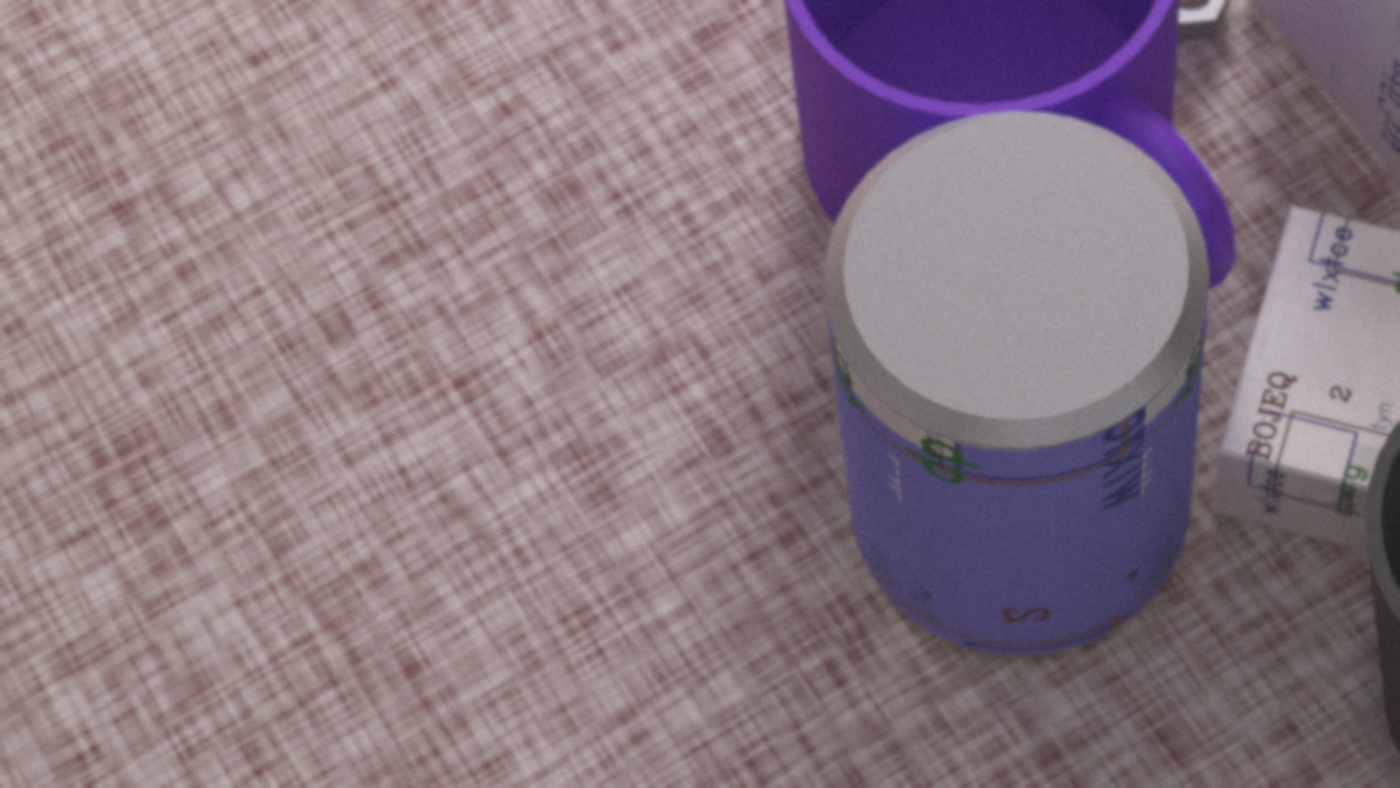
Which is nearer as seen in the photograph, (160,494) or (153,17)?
(160,494)

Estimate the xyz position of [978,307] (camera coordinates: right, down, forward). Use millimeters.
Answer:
(53, -17, 666)

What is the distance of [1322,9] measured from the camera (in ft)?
2.574

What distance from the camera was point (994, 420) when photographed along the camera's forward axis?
25.79 inches

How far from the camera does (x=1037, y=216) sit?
2.210 ft

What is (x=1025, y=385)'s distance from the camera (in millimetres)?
657

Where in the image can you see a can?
(1018, 378)

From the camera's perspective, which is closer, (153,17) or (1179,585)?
(1179,585)

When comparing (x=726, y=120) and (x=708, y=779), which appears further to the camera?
(x=726, y=120)

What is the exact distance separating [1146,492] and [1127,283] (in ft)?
0.168

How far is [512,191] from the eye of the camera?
2.674 feet

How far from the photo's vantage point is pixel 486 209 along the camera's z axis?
81.3cm

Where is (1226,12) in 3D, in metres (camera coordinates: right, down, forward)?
(0.124, -0.090, 0.819)

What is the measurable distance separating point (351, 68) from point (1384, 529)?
0.290 meters

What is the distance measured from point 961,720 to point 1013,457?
0.104m

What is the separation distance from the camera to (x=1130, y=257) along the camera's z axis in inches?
26.29

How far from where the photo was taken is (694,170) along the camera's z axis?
0.813m

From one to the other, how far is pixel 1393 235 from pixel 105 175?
0.300 metres
